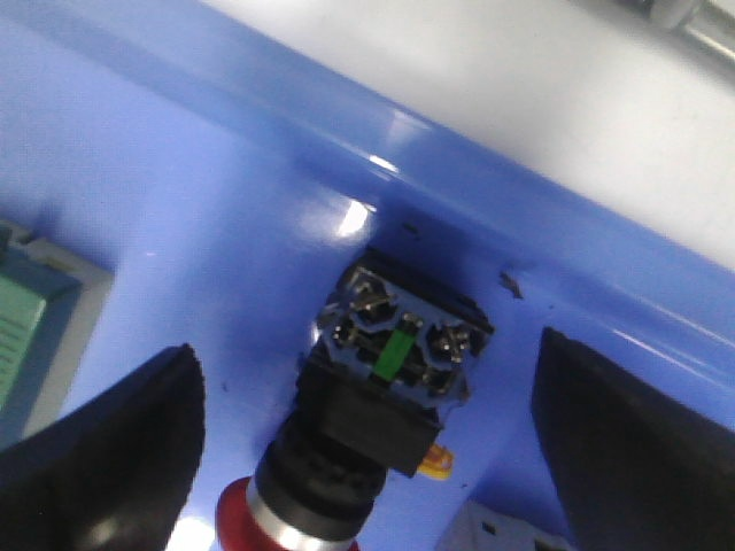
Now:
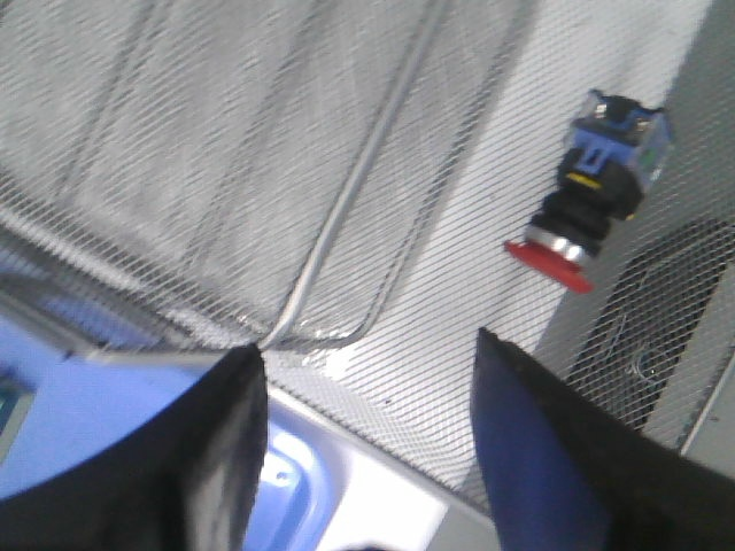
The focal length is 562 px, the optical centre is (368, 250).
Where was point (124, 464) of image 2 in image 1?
on the gripper
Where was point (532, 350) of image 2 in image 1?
out of view
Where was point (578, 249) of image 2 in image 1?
moved
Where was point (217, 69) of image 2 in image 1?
out of view
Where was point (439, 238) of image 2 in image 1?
out of view
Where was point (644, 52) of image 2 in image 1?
out of view
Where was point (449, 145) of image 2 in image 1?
out of view
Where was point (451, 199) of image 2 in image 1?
out of view
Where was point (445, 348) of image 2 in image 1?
out of view
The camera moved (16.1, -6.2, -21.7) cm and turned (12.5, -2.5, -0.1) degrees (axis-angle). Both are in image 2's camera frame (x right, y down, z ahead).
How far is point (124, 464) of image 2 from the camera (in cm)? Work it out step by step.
Same point in image 1: it moves with the camera, so can't triangulate
Depth ~ 7.2 cm
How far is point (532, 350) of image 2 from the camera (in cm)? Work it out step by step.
Same point in image 1: out of view, so can't triangulate
Depth ~ 33.2 cm
